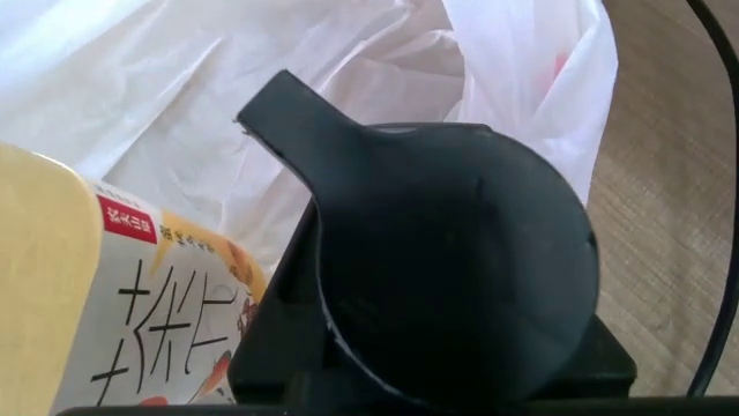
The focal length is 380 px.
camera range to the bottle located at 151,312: 8.0 cm
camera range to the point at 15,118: 16.5 cm
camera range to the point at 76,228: 6.2 cm
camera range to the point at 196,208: 18.3 cm
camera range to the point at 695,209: 19.9 cm
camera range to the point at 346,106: 19.4 cm
